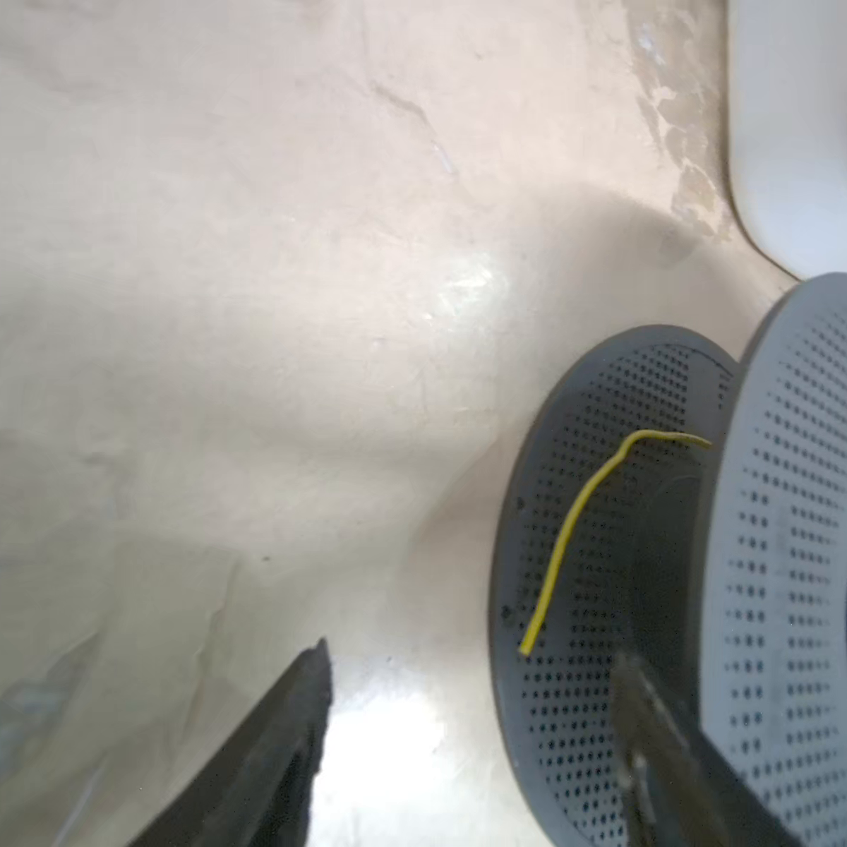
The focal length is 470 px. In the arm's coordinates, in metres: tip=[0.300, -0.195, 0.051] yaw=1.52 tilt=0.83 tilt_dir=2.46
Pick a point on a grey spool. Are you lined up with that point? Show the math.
Grey spool: at (844, 689)
Going straight down, the gripper lands at: (388, 637)
Error right in the image ≈ 0.096 m
Error up in the image ≈ -0.012 m
Image right, in the arm's axes = (cos(yaw), sin(yaw)) = (cos(1.52), sin(1.52)) = (0.051, 0.999)
Image up, in the arm's axes = (-sin(yaw), cos(yaw)) = (-0.999, 0.051)
Move = error right × image right + error up × image up = 0.096 × (0.051, 0.999) + (-0.012) × (-0.999, 0.051) = (0.017, 0.095) m
New position = tip + move = (0.300, -0.195) + (0.017, 0.095) = (0.317, -0.100) m
Distance to move = √(0.017² + 0.095²) = 0.097 m
Lined up (within 0.02 m)? 0.097 ≥ 0.02, so no
